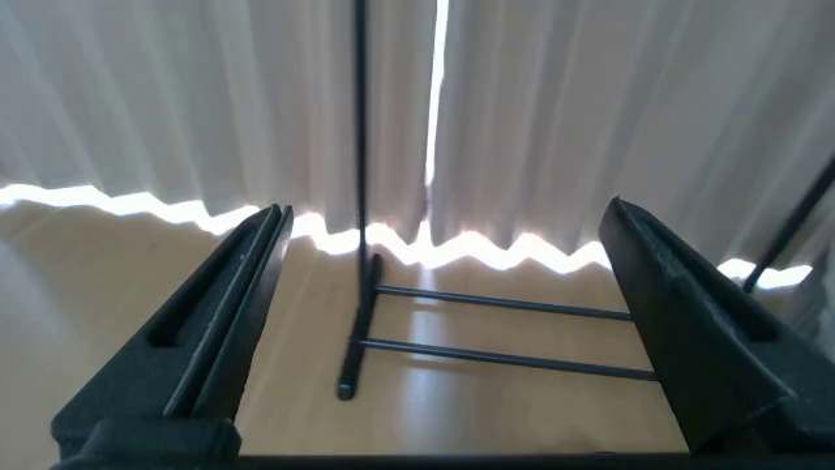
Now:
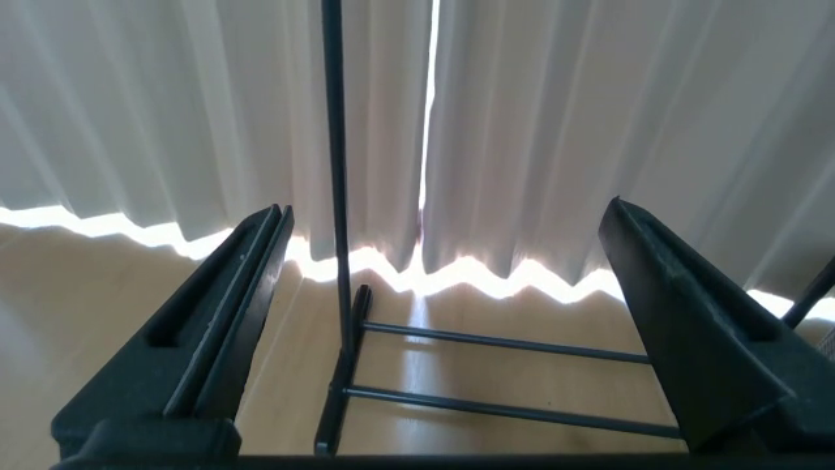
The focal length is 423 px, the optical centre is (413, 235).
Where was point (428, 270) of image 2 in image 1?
[435, 243]
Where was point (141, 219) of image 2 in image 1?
[167, 198]
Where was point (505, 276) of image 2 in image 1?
[506, 247]
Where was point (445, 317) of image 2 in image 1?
[451, 281]
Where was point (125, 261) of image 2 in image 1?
[154, 236]
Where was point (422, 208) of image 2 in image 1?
[429, 187]
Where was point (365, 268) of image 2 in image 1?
[376, 242]
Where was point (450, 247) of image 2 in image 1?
[455, 221]
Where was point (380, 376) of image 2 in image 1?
[393, 331]
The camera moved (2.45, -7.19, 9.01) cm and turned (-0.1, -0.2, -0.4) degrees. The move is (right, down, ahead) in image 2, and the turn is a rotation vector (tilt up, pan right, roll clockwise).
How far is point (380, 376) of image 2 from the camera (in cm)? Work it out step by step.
In image 1: (393, 331)
Lens distortion: small
Without the rotation = (393, 331) rotated by (0.1, 0.2, 0.4) degrees = (394, 330)
Parallax in y = 330 - 376 = -46 px
Pixels from centre = 330 - 235 = 95 px
Depth = (focal length · move down - pixels from centre · move ahead) / parallax = (423 · (-7.19) - 95 · 9.01) / (-46) = (-3041.37 - 855.95) / (-46) = -3897.32 / (-46) = 84.7 cm
